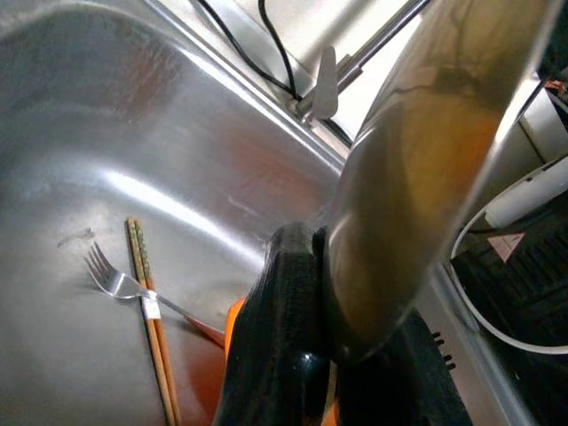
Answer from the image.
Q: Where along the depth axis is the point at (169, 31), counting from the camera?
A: The estimated depth of the point at (169, 31) from the camera is 31.5 cm.
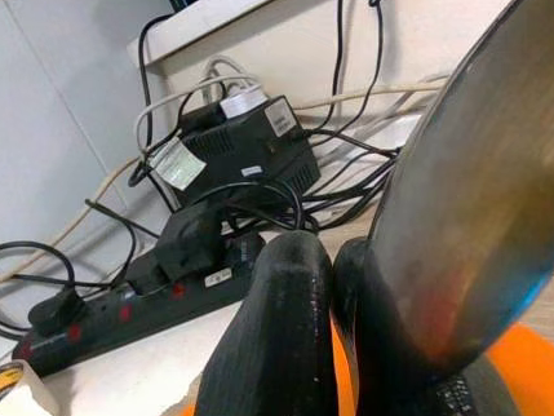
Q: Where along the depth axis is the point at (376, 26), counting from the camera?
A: The estimated depth of the point at (376, 26) from the camera is 51.4 cm.
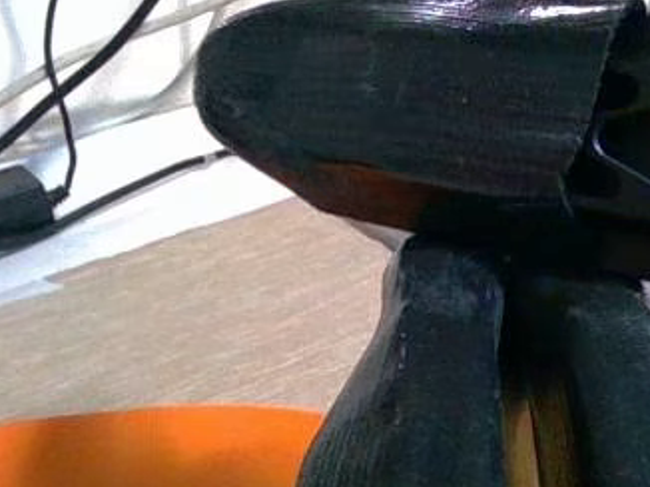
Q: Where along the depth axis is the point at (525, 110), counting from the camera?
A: The estimated depth of the point at (525, 110) from the camera is 8.2 cm.
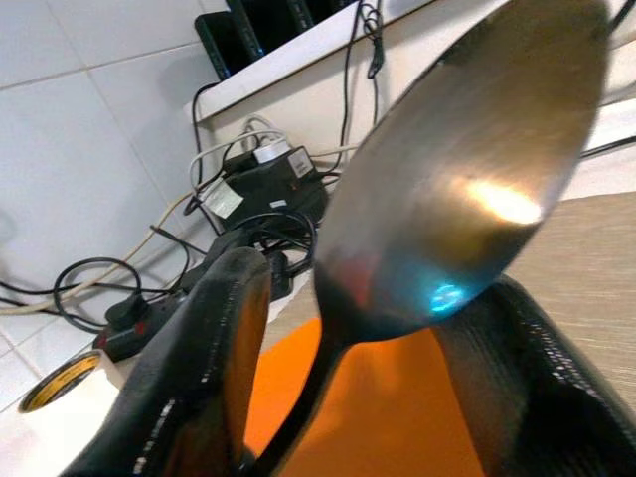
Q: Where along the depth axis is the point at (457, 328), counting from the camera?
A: The estimated depth of the point at (457, 328) from the camera is 8.0 cm.
